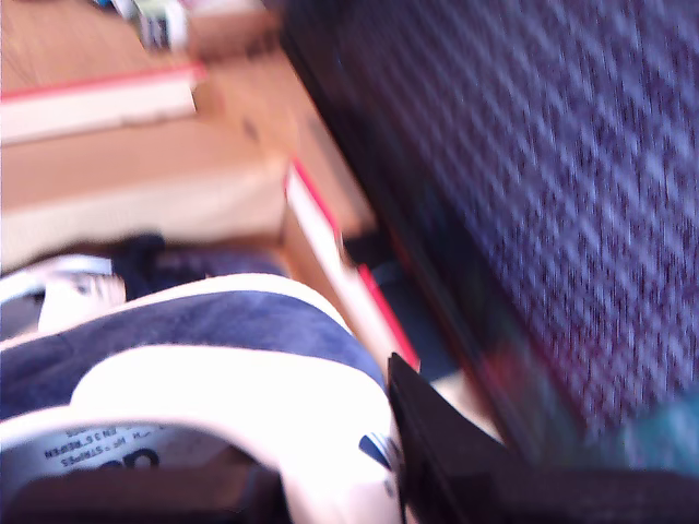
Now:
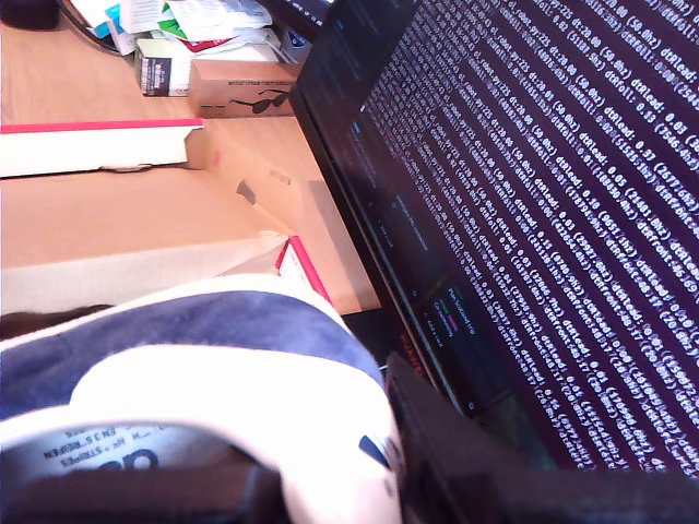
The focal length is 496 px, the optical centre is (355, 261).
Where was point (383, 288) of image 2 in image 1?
[375, 202]
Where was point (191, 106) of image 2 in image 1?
[191, 58]
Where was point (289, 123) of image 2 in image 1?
[282, 64]
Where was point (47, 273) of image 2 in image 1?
[99, 206]
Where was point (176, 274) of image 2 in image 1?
[201, 203]
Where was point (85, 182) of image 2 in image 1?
[110, 136]
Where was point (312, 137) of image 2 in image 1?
[304, 75]
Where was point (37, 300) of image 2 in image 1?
[93, 230]
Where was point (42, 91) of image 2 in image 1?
[57, 58]
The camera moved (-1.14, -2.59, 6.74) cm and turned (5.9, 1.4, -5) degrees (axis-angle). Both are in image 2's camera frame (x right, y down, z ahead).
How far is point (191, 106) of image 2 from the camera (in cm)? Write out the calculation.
Match in image 1: (191, 58)
Lens distortion: small
Corrected for the turn = (191, 58) rotated by (-5.9, -1.4, 5) degrees = (199, 101)
Parallax in x = 199 - 191 = 8 px, too small to triangulate
Depth by eye ≈ 56.4 cm
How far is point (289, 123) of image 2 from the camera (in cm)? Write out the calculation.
Match in image 1: (282, 64)
Lens distortion: small
Corrected for the turn = (282, 64) rotated by (-5.9, -1.4, 5) degrees = (287, 115)
Parallax in y = 115 - 123 = -8 px, too small to triangulate
Depth by eye ≈ 62.0 cm
